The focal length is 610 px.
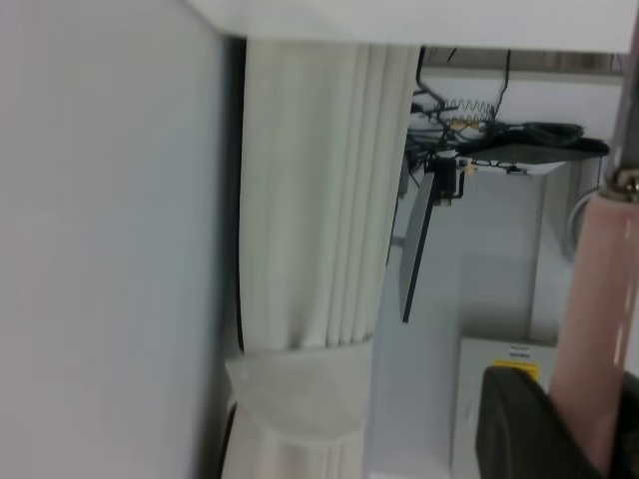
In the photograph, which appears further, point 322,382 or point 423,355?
point 423,355

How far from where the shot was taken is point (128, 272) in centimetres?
50.1

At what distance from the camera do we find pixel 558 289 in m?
2.269

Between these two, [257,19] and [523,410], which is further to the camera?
[257,19]

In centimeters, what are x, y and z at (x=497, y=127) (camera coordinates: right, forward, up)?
(38.9, 129.4, 25.0)

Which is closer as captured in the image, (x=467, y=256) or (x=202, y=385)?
(x=202, y=385)

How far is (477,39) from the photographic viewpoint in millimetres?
549

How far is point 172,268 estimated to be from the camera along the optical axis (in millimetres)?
578

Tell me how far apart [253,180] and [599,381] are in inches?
21.73

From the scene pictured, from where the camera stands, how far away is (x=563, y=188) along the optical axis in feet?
7.356

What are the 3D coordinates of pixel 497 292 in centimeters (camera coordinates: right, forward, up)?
(69.4, 230.6, -18.2)

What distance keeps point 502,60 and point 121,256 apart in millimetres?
719

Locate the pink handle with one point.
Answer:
(594,300)

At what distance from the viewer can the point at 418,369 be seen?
2.372 meters

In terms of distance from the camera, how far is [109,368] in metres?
0.491

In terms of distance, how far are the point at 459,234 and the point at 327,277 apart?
1.762 m

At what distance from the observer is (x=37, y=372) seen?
40.5 cm

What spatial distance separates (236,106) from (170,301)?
9.37 inches
